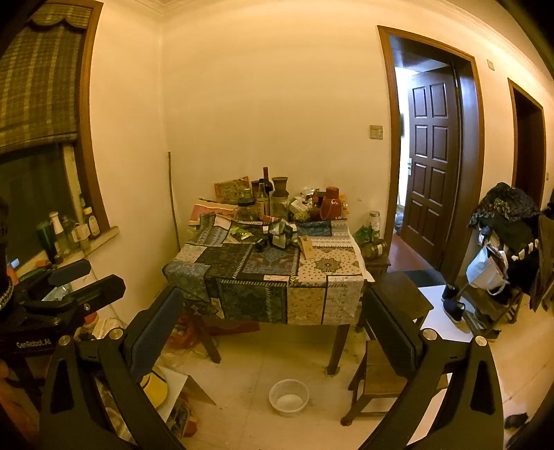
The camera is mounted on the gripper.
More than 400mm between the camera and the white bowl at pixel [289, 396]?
yes
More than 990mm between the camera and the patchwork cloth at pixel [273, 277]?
no
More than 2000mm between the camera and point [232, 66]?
no
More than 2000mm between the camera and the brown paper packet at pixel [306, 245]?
no
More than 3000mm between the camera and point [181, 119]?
no
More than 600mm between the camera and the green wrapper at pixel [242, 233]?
yes
